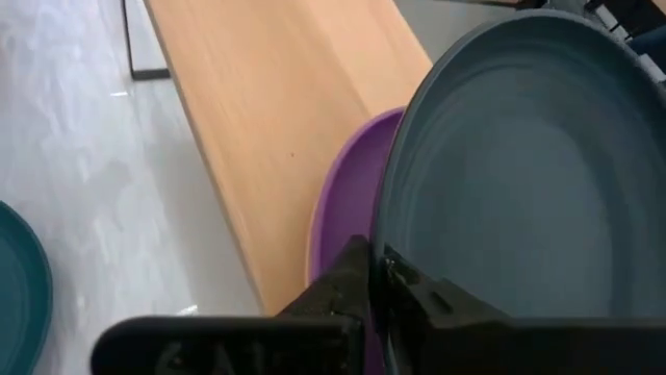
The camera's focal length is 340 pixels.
From the camera, how far is the spot at pixel (171, 109)?
1: 3 inches
2: 13 inches
3: 8 inches
4: 5 inches
2
From the camera's viewpoint, is the spot at pixel (506, 301) closer in than the spot at pixel (200, 222)?
1: No
2: Yes
2
What's the camera depth reading for the spot at pixel (27, 191)?
1: 32 inches
2: 10 inches
3: 18 inches
2
Find which of the spot at pixel (419, 324) and the spot at pixel (242, 233) lies farther from the camera.
1: the spot at pixel (242, 233)
2: the spot at pixel (419, 324)
1
Distance from camera to the spot at pixel (543, 154): does it exceed 11 inches?
1: Yes
2: No
2
If you stretched a string from the spot at pixel (543, 154) straight to the spot at pixel (27, 191), how long would it be?
1: 8 inches
2: 13 inches
2
Work out how far the spot at pixel (419, 324) is from the spot at pixel (506, 301).
1: 7 inches
2: 4 inches
2
Checking: how far is the spot at pixel (171, 109) from the spot at pixel (200, 222)?
1: 5 inches
2: 8 inches
3: 2 inches
1
